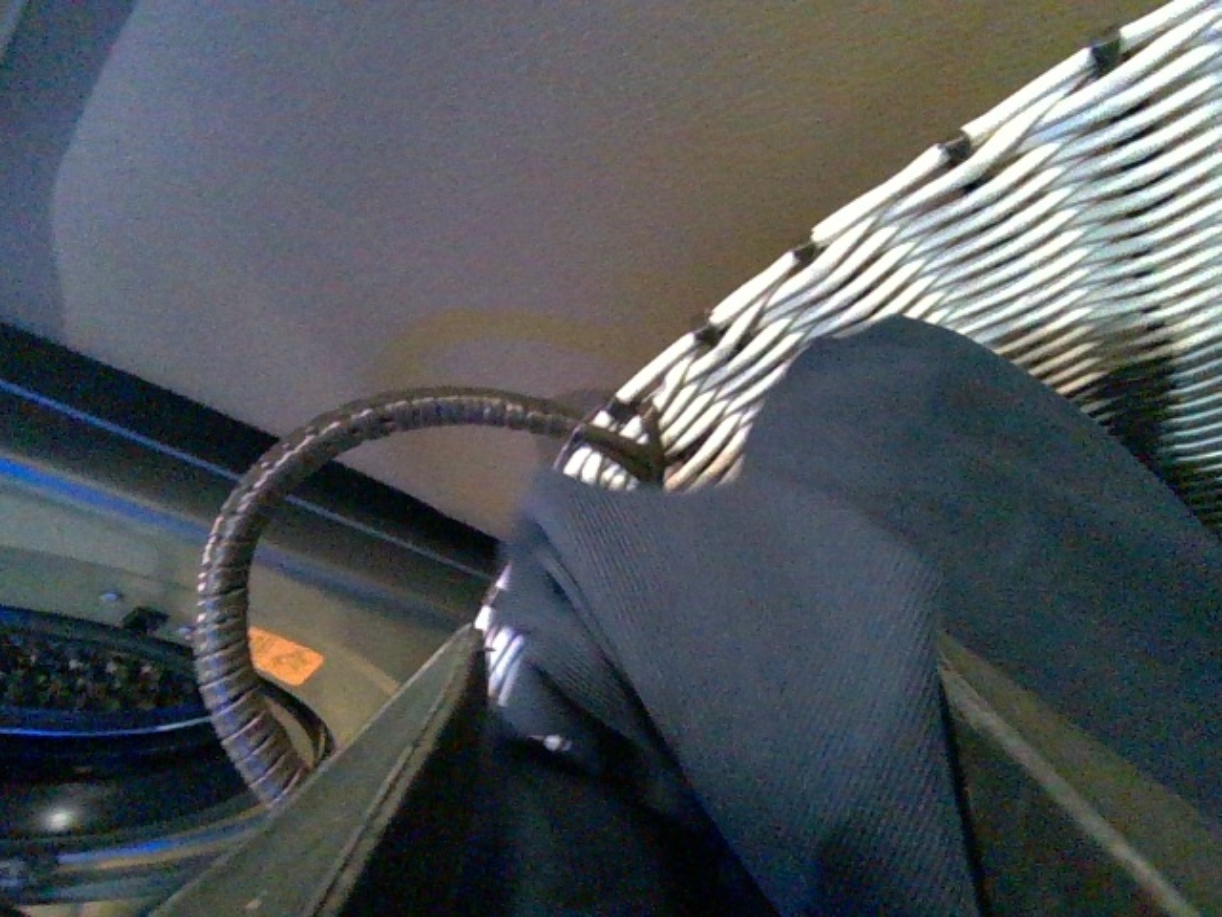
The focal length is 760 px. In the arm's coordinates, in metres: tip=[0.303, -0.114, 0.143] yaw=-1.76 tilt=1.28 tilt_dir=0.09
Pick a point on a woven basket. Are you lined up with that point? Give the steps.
Woven basket: pixel (991, 249)
Going straight down, the gripper lands at: (692, 648)
Error right in the picture ≈ 0.046 m
Error up in the picture ≈ 0.137 m
Picture right, in the arm's axes = (cos(yaw), sin(yaw)) = (cos(-1.76), sin(-1.76)) = (-0.188, -0.982)
Picture up, in the arm's axes = (-sin(yaw), cos(yaw)) = (0.982, -0.188)
Move = error right × picture right + error up × picture up = 0.046 × (-0.188, -0.982) + 0.137 × (0.982, -0.188) = (0.126, -0.071) m
Target = tip + move = (0.303, -0.114) + (0.126, -0.071) = (0.429, -0.185) m
Length of the move = √(0.126² + (-0.071)²) = 0.145 m
Lined up (within 0.02 m)? 0.145 ≥ 0.02, so no
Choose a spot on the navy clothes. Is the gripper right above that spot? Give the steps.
Navy clothes: pixel (821, 633)
Going straight down, the gripper lands at: (692, 648)
Error right in the picture ≈ 0.016 m
Error up in the picture ≈ -0.001 m
Picture right, in the arm's axes = (cos(yaw), sin(yaw)) = (cos(-1.76), sin(-1.76)) = (-0.188, -0.982)
Picture up, in the arm's axes = (-sin(yaw), cos(yaw)) = (0.982, -0.188)
Move = error right × picture right + error up × picture up = 0.016 × (-0.188, -0.982) + (-0.001) × (0.982, -0.188) = (-0.004, -0.016) m
Target = tip + move = (0.303, -0.114) + (-0.004, -0.016) = (0.299, -0.130) m
Length of the move = √((-0.004)² + (-0.016)²) = 0.016 m
Lined up (within 0.02 m)? 0.016 < 0.02, so yes
